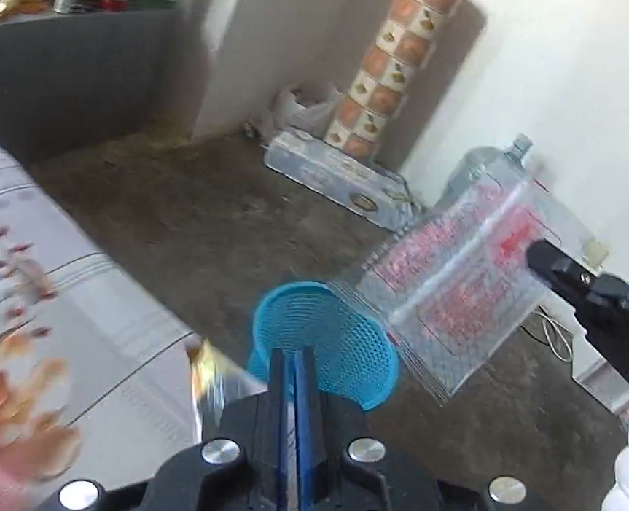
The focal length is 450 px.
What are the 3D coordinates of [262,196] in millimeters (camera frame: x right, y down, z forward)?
(-153, -173, 1302)

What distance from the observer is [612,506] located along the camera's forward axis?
0.17m

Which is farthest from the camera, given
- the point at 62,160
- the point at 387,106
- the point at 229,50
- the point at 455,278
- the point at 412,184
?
the point at 412,184

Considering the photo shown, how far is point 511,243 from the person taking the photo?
0.810ft

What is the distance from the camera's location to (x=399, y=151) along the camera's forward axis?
5.406 ft

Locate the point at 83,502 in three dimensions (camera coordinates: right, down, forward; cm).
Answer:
(-3.6, 3.9, 5.6)

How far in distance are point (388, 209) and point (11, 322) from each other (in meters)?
1.27

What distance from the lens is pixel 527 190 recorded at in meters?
0.25

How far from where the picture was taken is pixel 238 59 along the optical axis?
1274mm

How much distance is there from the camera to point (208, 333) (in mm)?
884

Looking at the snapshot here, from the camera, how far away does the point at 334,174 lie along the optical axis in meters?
1.39

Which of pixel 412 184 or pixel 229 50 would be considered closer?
pixel 229 50

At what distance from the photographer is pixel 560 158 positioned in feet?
4.44

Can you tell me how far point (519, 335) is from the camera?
136.5 centimetres

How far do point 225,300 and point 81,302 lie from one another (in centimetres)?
69.5

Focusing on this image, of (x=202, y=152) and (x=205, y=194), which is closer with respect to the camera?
(x=205, y=194)

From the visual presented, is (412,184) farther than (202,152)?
Yes

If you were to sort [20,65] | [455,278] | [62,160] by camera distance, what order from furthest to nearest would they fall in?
[62,160] > [20,65] > [455,278]

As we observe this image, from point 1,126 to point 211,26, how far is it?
25.49 inches

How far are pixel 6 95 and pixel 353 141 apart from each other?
3.521 ft

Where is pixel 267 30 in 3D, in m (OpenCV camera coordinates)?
(-0.138, -0.699, 1.270)

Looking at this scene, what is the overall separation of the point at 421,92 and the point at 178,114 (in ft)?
2.79

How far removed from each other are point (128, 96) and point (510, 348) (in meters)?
1.36
